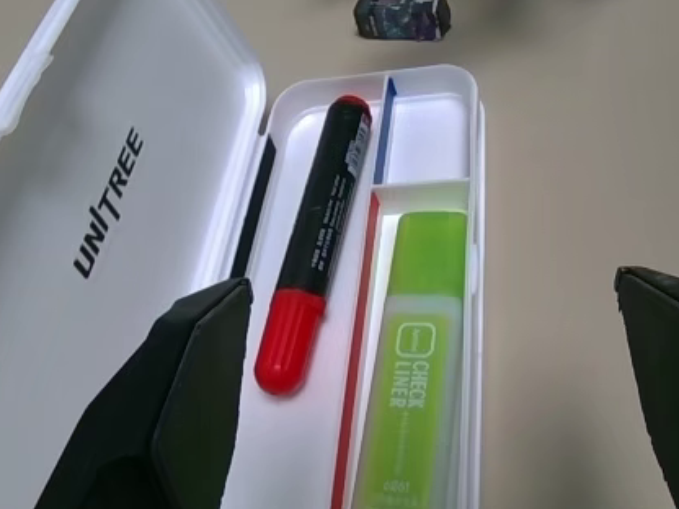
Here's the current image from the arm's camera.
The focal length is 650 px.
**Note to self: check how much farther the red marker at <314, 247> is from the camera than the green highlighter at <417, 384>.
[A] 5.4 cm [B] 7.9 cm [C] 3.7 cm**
[C] 3.7 cm

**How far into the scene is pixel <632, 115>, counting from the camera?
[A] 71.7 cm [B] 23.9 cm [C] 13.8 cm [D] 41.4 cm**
[B] 23.9 cm

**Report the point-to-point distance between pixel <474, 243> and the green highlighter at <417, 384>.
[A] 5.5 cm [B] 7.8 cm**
[A] 5.5 cm

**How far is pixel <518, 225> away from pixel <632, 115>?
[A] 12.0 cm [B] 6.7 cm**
[B] 6.7 cm

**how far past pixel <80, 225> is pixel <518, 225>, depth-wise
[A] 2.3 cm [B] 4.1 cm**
[B] 4.1 cm

